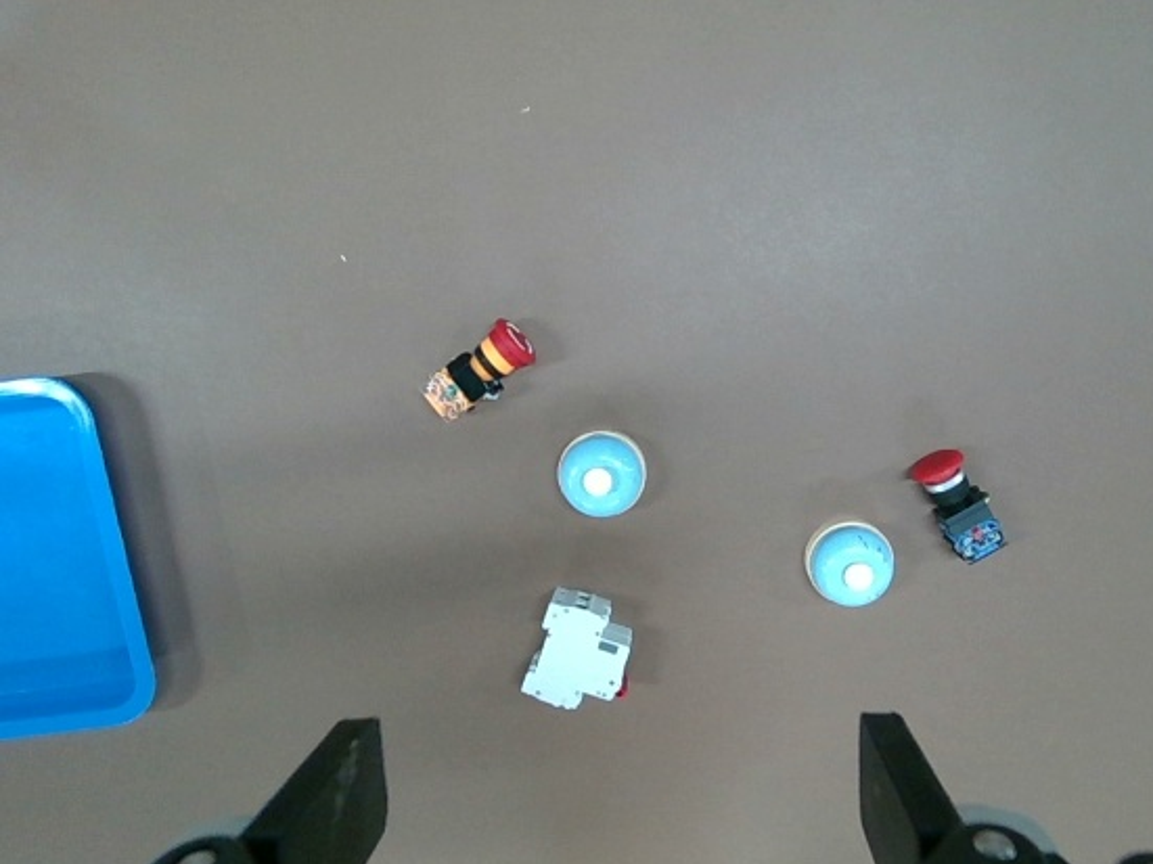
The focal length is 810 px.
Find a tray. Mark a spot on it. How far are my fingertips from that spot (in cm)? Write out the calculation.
Where the fingertips would meet: pixel (620, 731), depth ≈ 16.4 cm
Tray: pixel (76, 668), depth ≈ 61.9 cm
Ahead = object depth − fingertip depth = 61.9 − 16.4 = 45.5 cm
Right of the fingertips ≈ -45.1 cm
Down from the fingertips ≈ 12.0 cm
Distance = √(ahead² + right² + down²) = √(45.5² + (-45.1)² + 12.0²) = 65.2 cm
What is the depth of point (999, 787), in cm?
63.9
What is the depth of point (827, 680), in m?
0.627
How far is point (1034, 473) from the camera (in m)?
0.599
